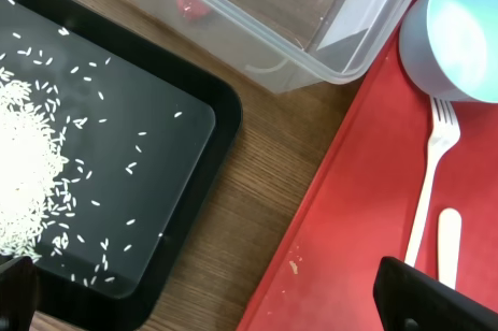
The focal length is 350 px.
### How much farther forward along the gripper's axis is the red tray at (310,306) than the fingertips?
~13.4 cm

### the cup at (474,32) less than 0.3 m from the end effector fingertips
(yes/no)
No

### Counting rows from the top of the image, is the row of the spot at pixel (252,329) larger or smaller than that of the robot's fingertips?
Larger

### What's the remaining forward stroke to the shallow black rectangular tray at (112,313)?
~9.9 cm

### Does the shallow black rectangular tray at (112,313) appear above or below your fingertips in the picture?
Below

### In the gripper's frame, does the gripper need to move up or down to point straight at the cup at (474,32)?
Up

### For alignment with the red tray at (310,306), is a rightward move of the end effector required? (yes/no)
Yes

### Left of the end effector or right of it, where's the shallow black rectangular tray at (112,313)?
Left

